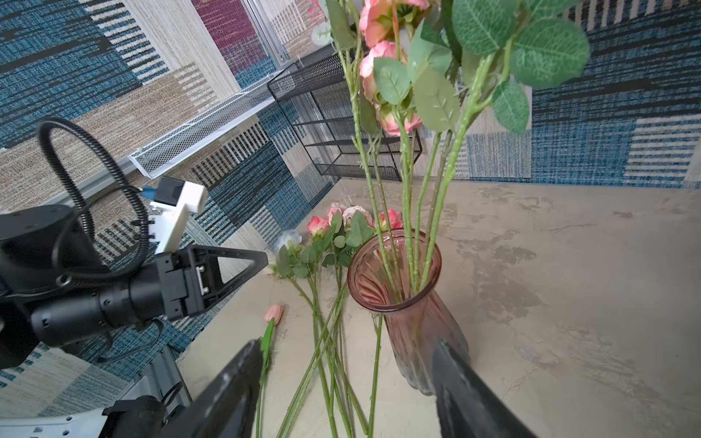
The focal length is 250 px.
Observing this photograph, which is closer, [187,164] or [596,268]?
[596,268]

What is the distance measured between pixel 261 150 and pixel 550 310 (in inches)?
30.64

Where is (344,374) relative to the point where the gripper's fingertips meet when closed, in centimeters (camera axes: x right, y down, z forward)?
(-0.3, 19.4, 31.3)

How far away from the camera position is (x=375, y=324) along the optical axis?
1.480 feet

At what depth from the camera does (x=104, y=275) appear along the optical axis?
0.785ft

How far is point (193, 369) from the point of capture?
56.4 centimetres

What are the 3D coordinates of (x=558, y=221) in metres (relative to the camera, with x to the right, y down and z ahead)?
(0.385, 0.009, 0.447)

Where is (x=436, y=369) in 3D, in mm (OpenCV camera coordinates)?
(33, 52, 90)

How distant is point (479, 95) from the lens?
169 millimetres

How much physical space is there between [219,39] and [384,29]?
66.1cm

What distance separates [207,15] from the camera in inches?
25.06

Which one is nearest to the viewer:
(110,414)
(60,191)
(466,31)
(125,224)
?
(466,31)

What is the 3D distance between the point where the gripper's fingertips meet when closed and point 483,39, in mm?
184

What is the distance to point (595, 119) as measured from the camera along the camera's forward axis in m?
0.43

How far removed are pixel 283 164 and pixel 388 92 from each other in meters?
0.69

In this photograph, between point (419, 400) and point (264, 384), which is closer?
point (419, 400)

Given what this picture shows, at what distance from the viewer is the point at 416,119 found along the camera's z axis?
0.21m

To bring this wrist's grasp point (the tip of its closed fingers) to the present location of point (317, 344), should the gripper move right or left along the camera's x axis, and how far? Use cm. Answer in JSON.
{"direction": "left", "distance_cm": 5.5}

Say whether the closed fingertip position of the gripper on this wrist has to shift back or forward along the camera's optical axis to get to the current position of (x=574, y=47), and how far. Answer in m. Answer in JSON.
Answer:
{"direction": "forward", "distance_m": 0.026}

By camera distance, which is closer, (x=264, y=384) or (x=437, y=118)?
(x=437, y=118)

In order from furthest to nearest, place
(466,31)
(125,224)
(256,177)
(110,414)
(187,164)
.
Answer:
1. (256,177)
2. (187,164)
3. (125,224)
4. (110,414)
5. (466,31)

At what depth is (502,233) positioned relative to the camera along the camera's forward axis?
0.48 meters

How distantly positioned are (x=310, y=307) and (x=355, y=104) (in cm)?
43.7

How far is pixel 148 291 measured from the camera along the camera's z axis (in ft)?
0.80

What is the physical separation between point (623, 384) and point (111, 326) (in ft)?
1.78

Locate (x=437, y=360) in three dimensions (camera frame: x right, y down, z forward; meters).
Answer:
(0.032, 0.048, 0.088)

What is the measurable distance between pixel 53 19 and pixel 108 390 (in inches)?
29.48
